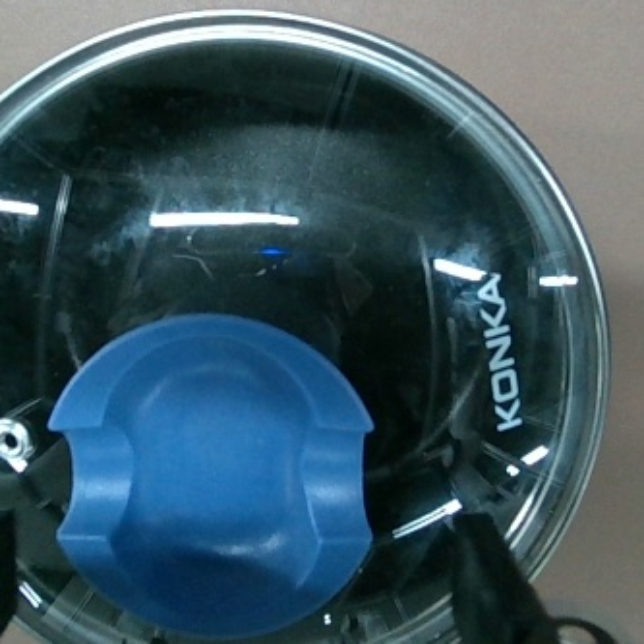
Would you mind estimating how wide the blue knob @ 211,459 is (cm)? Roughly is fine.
5 cm
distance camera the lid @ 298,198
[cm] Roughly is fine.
17 cm
